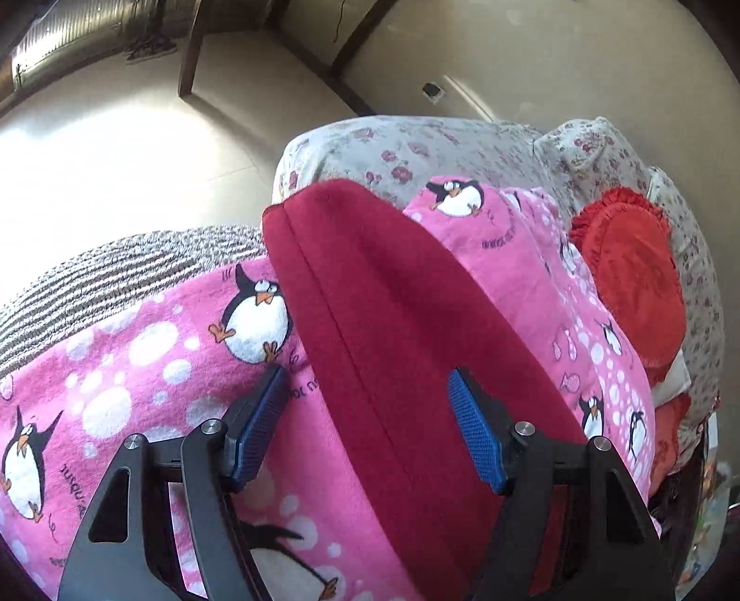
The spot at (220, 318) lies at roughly 10 cm from the camera.
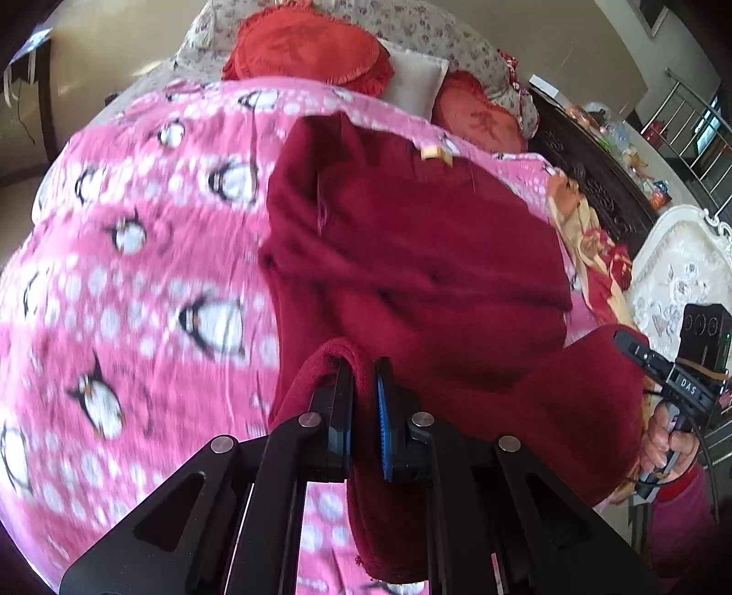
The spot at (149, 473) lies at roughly 12 cm from the camera.
